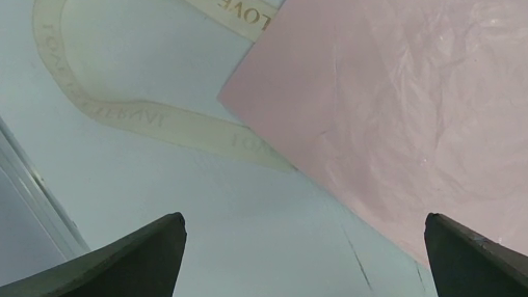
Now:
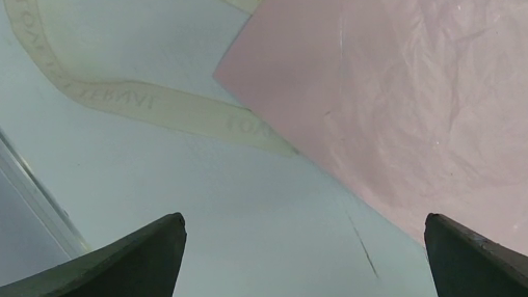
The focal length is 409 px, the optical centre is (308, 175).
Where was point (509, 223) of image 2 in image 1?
[494, 237]
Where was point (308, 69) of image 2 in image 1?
[305, 91]
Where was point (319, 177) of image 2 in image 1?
[315, 191]
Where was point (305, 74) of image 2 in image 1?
[302, 96]
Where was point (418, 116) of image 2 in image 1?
[406, 136]
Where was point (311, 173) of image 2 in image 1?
[307, 188]
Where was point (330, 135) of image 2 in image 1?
[325, 152]
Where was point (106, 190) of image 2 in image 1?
[115, 203]
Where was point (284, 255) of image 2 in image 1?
[281, 267]
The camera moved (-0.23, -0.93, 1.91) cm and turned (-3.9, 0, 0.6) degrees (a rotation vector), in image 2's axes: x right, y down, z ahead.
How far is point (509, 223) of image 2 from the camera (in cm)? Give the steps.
Same point in image 1: (494, 237)
Lens distortion: small
Without the rotation = (494, 237) rotated by (3.9, 0, -0.6) degrees = (493, 207)
Disparity in x = 493 - 509 = -16 px
Pixels from centre = 493 - 308 = 185 px
Depth = (focal length * move right - pixels from centre * move ahead) / disparity = (409 * (-0.23) - 185 * 1.91) / (-16) = (-94.07 - 353.35) / (-16) = -447.42 / (-16) = 28.0 cm
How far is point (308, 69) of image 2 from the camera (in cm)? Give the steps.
Same point in image 1: (305, 91)
Lens distortion: small
Without the rotation = (305, 91) rotated by (3.9, 0, -0.6) degrees = (304, 62)
Disparity in y = 62 - 69 = -7 px, too small to triangulate
Depth by eye ~ 23.9 cm
